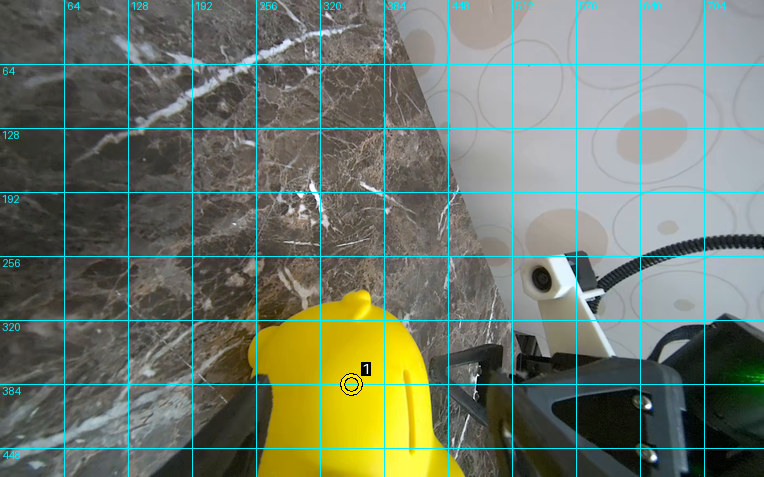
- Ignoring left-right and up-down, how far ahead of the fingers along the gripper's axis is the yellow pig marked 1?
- 0.7 in
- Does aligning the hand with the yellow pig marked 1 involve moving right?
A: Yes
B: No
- B
